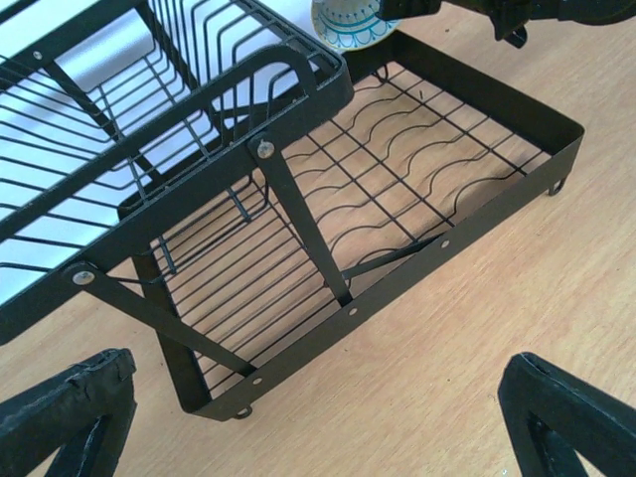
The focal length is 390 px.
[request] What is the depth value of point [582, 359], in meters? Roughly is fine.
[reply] Looks like 0.30 m.
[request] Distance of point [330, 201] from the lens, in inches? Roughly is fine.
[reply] It's roughly 18 in from the lens.
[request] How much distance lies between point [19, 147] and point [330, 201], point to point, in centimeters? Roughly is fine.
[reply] It's about 35 cm.
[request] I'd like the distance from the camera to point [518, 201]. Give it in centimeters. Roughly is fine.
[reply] It's roughly 34 cm from the lens.
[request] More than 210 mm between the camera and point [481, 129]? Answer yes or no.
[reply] Yes.
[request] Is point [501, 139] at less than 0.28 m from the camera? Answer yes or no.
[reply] No.
